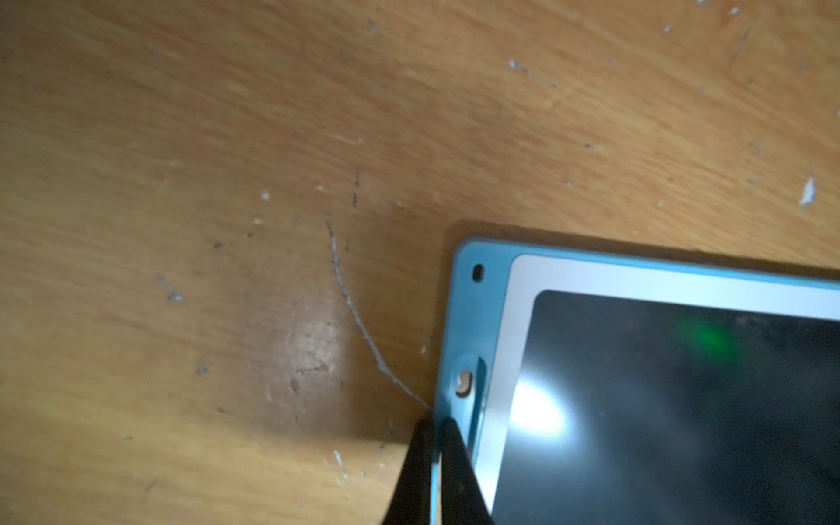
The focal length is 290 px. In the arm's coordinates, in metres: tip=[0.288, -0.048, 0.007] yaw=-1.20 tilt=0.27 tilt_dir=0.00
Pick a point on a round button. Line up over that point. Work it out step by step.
Round button: pixel (463, 385)
Spot straight below the gripper: (428, 426)
Offset right in the picture ≈ 0.011 m
Offset up in the picture ≈ 0.016 m
Picture right, in the arm's axes = (cos(yaw), sin(yaw)) = (cos(-1.20), sin(-1.20)) = (0.362, -0.932)
Picture up, in the arm's axes = (-sin(yaw), cos(yaw)) = (0.932, 0.362)
Move = offset right * picture right + offset up * picture up = 0.011 * (0.362, -0.932) + 0.016 * (0.932, 0.362) = (0.019, -0.004) m
Goal = tip + move = (0.288, -0.048) + (0.019, -0.004) = (0.307, -0.052) m
Distance to move = sqrt(0.019^2 + (-0.004)^2) = 0.019 m
Lined up before the move (within 0.02 m)? 0.019 < 0.02, so yes
